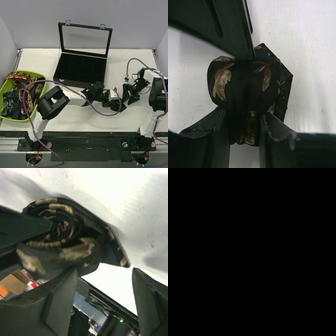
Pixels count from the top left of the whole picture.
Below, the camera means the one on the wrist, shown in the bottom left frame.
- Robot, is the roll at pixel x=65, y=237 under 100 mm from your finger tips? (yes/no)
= yes
